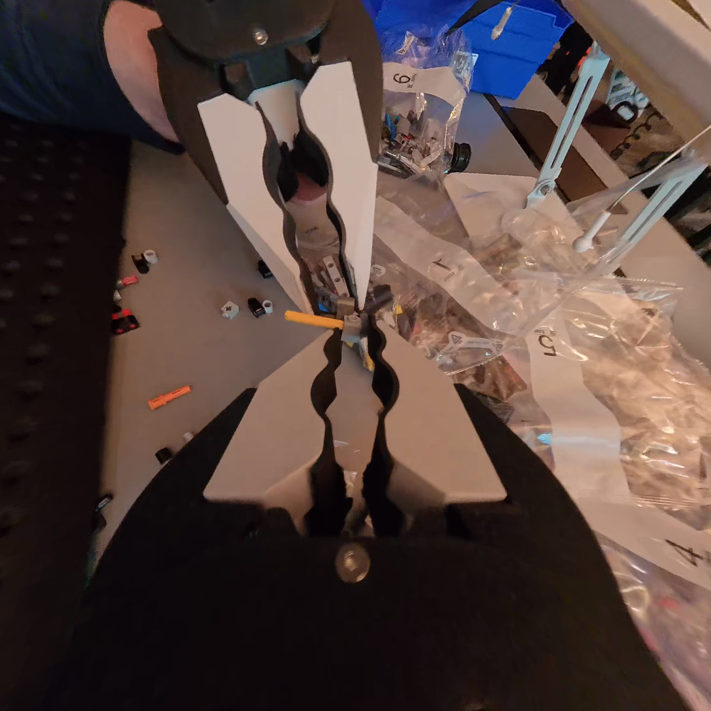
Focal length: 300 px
<question>Give me the range from the camera to the point at [215, 348]. Give it in centimeters.</question>
<answer>21.9 cm</answer>
<question>If I drew a straight line from the point at [17, 482] to the point at [157, 209], how long would it be? Give it in centimeters.</question>
<answer>22.3 cm</answer>
<question>Which is farther out, the point at [33, 198] or the point at [157, 209]?</question>
<answer>The point at [157, 209]</answer>
<question>What's the depth of the point at [17, 482] in this frame? Give it in centimeters.</question>
<answer>14.5 cm</answer>
<question>Which of the two, the point at [218, 60] or the point at [701, 263], is further from the camera?</question>
<answer>The point at [701, 263]</answer>
